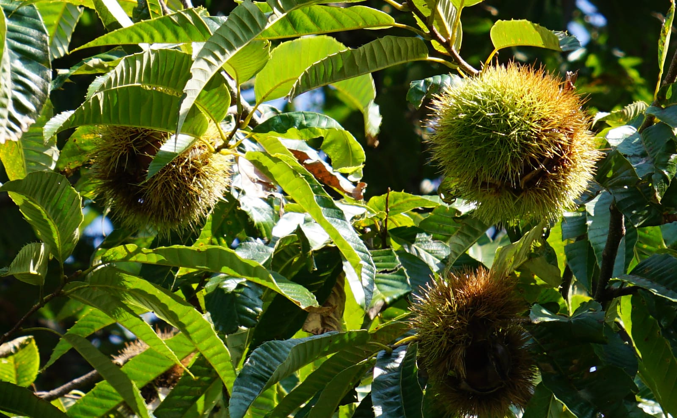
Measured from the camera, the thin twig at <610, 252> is nineteen inches away.
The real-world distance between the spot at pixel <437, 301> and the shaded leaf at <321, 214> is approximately three inches.
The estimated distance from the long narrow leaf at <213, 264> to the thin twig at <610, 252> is eight inches.
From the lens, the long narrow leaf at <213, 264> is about nineteen inches away.
